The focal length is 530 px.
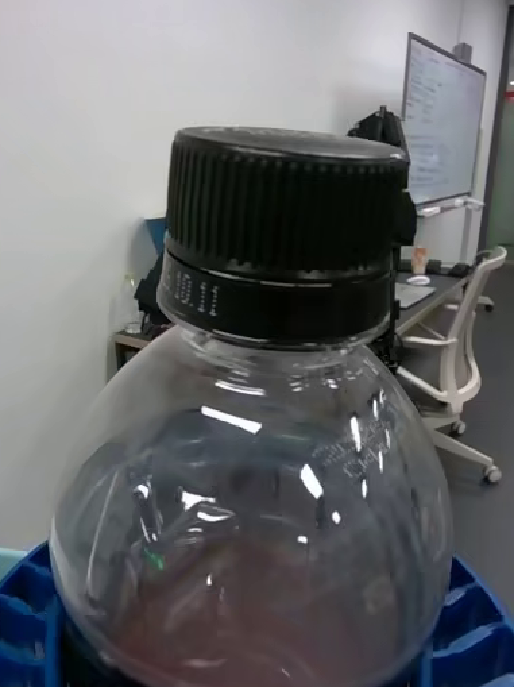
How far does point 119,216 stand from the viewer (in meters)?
1.72

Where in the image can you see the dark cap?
(282, 230)

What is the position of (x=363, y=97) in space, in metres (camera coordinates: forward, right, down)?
(3.043, 0.598, -1.384)

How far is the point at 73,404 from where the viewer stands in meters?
1.70

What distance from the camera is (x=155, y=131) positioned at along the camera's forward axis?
1792mm

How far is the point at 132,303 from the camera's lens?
184.3 cm

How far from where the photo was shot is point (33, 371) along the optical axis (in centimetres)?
155.4

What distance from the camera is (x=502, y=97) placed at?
5.65m

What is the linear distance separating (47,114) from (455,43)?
3819 millimetres

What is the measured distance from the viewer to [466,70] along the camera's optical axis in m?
3.63

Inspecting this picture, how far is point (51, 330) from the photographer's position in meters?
1.58

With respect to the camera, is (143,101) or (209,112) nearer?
(143,101)

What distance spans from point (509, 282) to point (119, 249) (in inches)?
189.34

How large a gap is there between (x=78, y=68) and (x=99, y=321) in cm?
75.3

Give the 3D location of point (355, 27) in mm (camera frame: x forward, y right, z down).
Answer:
(2823, 513, -1652)

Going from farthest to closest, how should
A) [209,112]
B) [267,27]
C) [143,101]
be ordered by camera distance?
[267,27], [209,112], [143,101]

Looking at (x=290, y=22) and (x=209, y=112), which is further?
(x=290, y=22)

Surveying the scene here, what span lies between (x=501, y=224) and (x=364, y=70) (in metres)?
3.73
